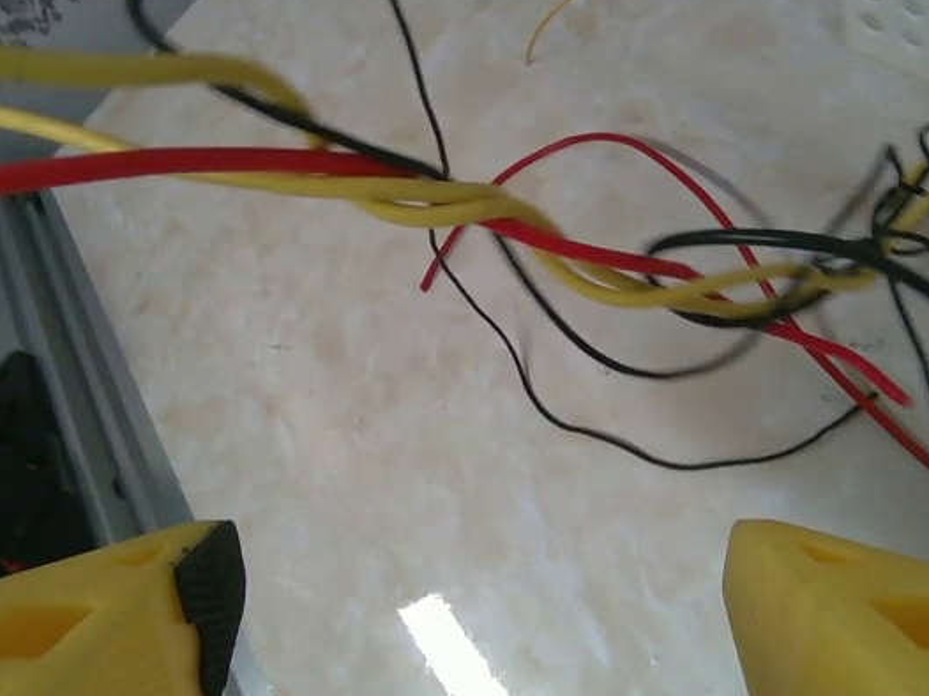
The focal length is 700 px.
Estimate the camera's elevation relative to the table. Approximately 9.2 inches
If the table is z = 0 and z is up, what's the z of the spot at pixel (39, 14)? Approximately 1.8 inches
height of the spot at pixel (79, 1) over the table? Approximately 1.3 inches
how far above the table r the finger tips Approximately 5.7 inches
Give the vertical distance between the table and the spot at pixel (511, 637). Approximately 0.0 inches
